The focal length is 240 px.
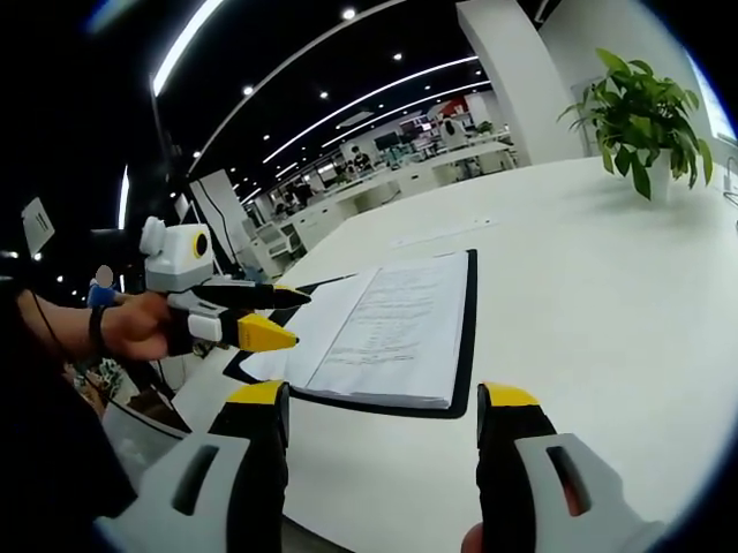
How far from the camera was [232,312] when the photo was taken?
178mm

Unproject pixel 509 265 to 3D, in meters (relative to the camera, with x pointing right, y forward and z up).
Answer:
(0.204, 0.341, 0.026)

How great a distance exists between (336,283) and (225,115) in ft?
12.226

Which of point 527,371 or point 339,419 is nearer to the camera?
point 527,371

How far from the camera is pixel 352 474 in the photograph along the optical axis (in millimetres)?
172

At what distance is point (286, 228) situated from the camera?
10.825 feet

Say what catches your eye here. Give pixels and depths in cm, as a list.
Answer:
- folder [398, 328]: 31.8 cm

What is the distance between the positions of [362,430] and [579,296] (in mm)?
292

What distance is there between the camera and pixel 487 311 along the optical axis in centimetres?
28.4

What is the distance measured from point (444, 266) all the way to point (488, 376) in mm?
234

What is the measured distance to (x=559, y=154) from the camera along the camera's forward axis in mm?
1843

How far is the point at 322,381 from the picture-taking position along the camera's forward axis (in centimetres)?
28.2

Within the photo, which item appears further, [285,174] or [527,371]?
[285,174]

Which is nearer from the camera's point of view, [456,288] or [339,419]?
[339,419]

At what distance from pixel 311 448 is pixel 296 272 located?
668mm

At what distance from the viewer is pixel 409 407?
21.7cm

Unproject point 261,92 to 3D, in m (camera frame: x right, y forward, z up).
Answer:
(-1.866, 2.668, 3.027)

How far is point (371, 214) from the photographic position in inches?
43.72
